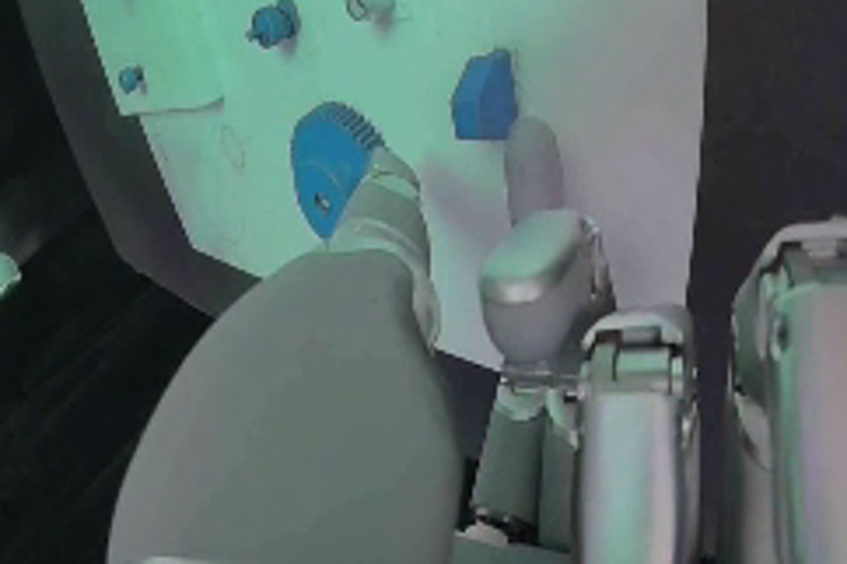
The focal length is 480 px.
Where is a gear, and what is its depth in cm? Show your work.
Pixel: (334, 162)
Endpoints: (301, 204), (353, 108)
Span in the image = √((353 - 301)² + (204 - 108)²) = 109 px
Real span ≈ 4.2 cm
Depth = focal length · real span / span in the image = 480 · 4.2 / 109 = 18.5 cm
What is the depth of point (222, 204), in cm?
29.4
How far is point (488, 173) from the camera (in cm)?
16.6
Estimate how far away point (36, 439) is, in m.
0.630
